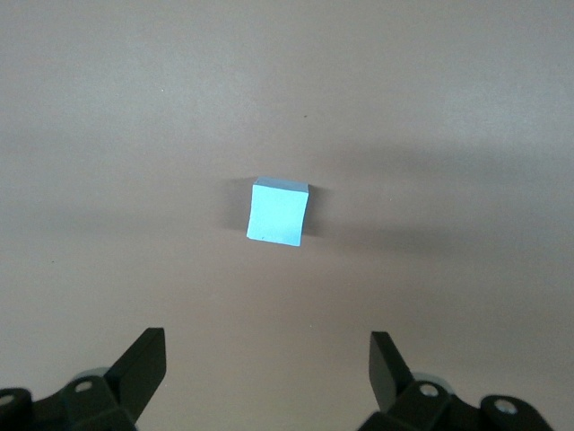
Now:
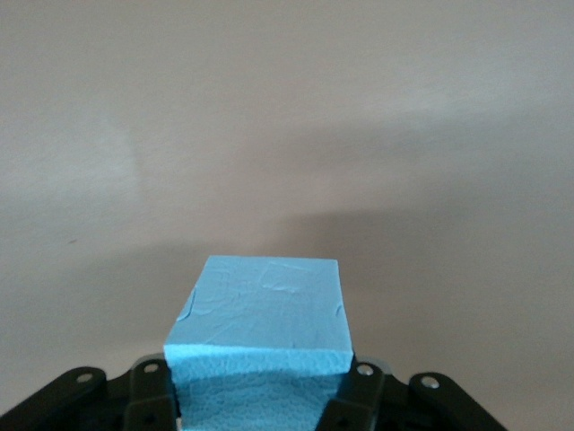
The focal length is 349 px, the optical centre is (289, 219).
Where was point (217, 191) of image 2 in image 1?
[412, 106]
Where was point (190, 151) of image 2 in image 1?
[404, 74]
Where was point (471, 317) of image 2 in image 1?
[555, 238]
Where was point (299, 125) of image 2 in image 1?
[480, 72]
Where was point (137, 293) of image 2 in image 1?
[339, 163]
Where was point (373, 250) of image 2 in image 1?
[502, 172]
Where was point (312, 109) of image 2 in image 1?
[493, 63]
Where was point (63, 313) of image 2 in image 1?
[288, 165]
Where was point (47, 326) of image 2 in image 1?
[276, 171]
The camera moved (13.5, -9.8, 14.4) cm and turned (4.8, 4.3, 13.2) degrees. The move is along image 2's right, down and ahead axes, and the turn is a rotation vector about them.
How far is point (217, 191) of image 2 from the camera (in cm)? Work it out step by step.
Same point in image 1: (412, 106)
Lens distortion: small
Without the rotation = (412, 106) rotated by (-4.8, -4.3, -13.2) degrees = (357, 118)
Parallax in x = 357 - 217 = 140 px
Pixels from centre = 357 - 289 = 68 px
Depth = (focal length * move right - pixels from centre * move ahead) / parallax = (349 * 13.5 - 68 * 14.4) / 140 = (4711.5 - 979.2) / 140 = 3732.3 / 140 = 26.7 cm
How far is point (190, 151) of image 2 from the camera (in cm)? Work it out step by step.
Same point in image 1: (404, 74)
Lens distortion: small
Without the rotation = (404, 74) rotated by (-4.8, -4.3, -13.2) degrees = (342, 91)
Parallax in x = 342 - 190 = 152 px
Pixels from centre = 342 - 289 = 53 px
Depth = (focal length * move right - pixels from centre * move ahead) / parallax = (349 * 13.5 - 53 * 14.4) / 152 = (4711.5 - 763.2) / 152 = 3948.3 / 152 = 26.0 cm
